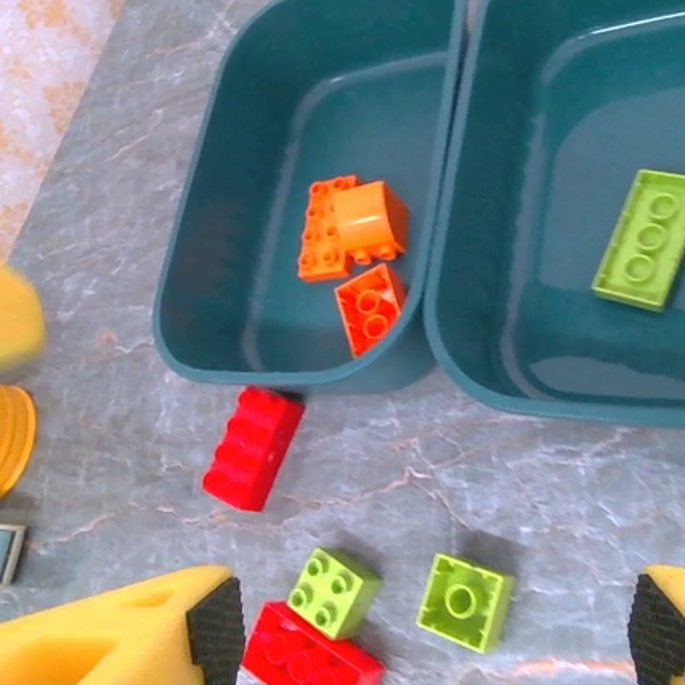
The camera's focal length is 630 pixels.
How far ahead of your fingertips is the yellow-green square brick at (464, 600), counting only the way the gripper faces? ~12.8 centimetres
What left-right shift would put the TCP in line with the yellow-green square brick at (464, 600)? Right by 1.3 centimetres
